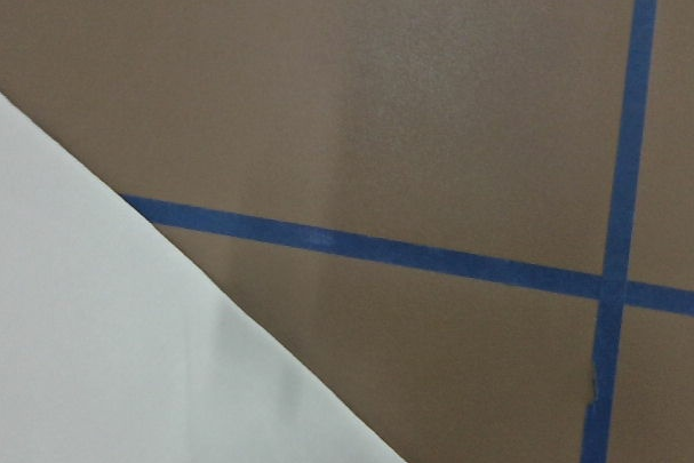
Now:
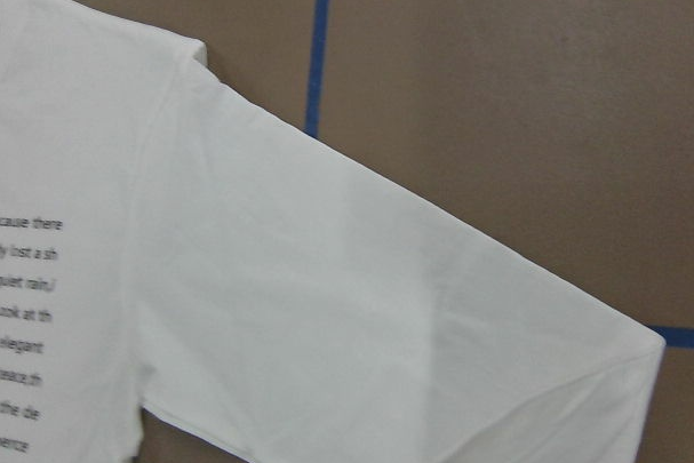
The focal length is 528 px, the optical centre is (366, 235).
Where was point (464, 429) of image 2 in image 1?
out of view
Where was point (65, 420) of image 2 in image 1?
out of view
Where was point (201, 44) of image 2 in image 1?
out of view
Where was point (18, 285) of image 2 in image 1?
out of view
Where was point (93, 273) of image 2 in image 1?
out of view
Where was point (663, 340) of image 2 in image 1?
[137, 212]
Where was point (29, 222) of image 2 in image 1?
out of view
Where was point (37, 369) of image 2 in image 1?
out of view
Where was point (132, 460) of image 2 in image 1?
out of view
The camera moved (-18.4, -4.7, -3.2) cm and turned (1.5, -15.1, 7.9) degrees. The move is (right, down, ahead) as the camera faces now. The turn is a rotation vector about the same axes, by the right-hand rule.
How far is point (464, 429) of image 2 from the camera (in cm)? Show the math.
Same point in image 1: out of view, so can't triangulate
Estimated depth ≈ 28.3 cm
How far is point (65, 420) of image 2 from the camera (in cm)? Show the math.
Same point in image 1: out of view, so can't triangulate
Estimated depth ≈ 36.5 cm
